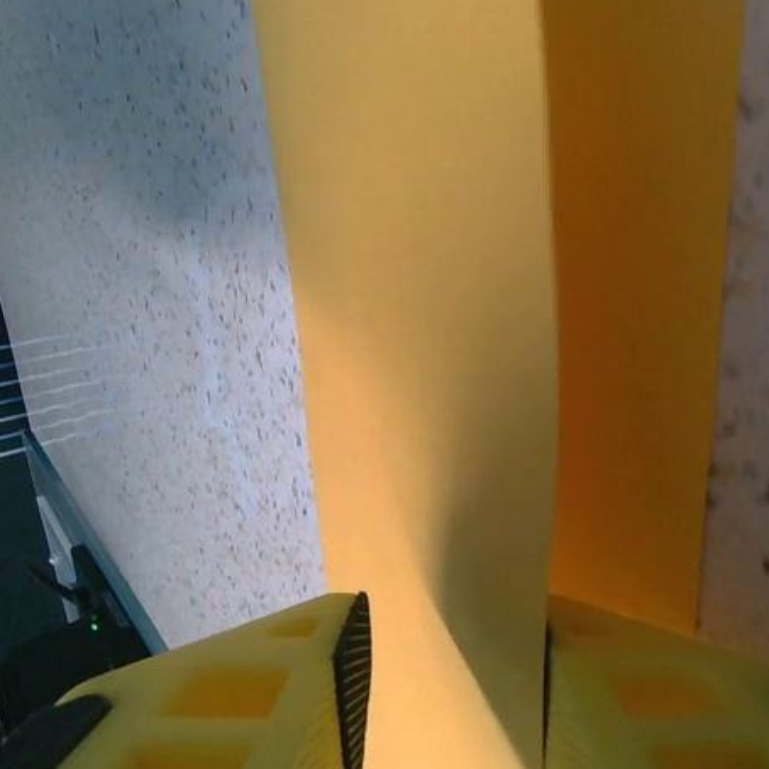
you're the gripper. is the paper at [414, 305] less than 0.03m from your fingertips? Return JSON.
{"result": false}

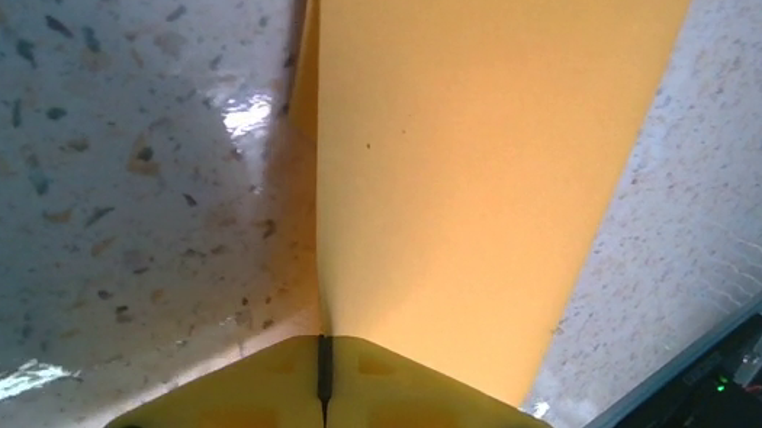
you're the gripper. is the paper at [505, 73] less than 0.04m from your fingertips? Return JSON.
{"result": false}

